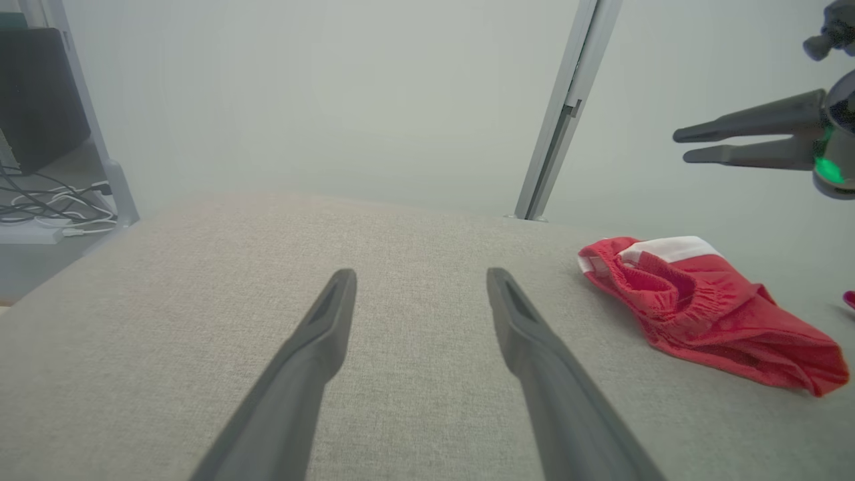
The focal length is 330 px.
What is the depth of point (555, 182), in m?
0.751
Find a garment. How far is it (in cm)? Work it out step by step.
Location: (707, 314)
Edge pixels: (682, 358), (743, 276)
Size in the image = √((743 − 682)² + (358 − 276)²) = 102 px
Real size ≈ 7.7 cm
Distance from the camera = focal length × real size / size in the image = 330 × 7.7 / 102 = 24.9 cm
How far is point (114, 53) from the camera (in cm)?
62.7
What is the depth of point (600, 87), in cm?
64.6
